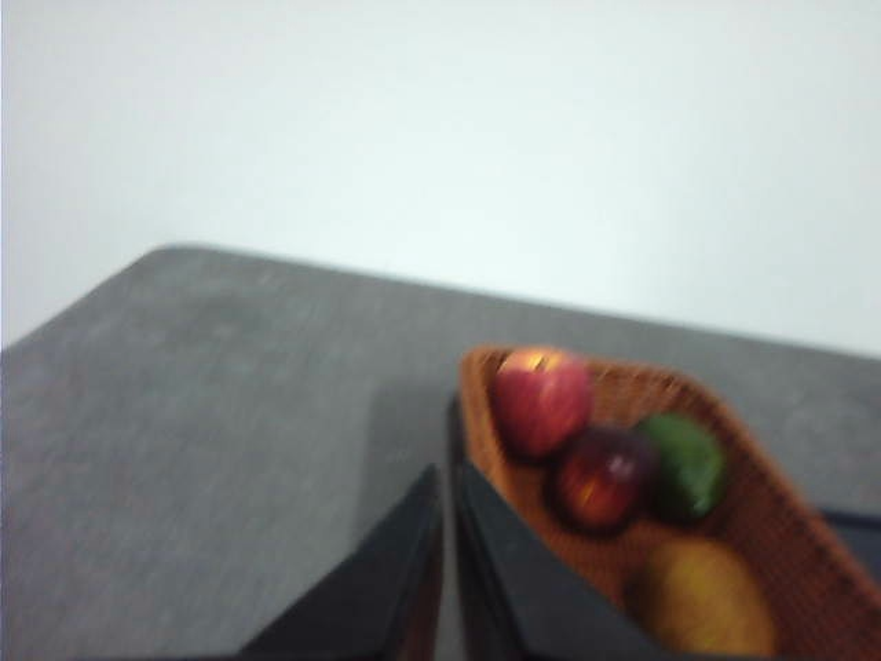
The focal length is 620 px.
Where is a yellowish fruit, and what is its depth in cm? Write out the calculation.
Pixel: (699, 601)
Edges: (627, 591), (765, 599)
Apparent size = √((765 − 627)² + (599 − 591)²) = 138 px
True size ≈ 6.3 cm
Depth = focal length × true size / apparent size = 620 × 6.3 / 138 = 28.3 cm
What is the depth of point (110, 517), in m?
0.331
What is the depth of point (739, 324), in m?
0.799
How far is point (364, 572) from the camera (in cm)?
8.3
